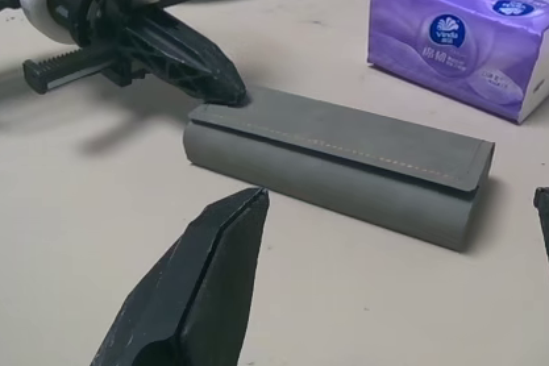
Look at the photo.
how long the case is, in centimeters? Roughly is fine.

~16 centimeters

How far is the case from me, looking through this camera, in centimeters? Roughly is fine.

~25 centimeters

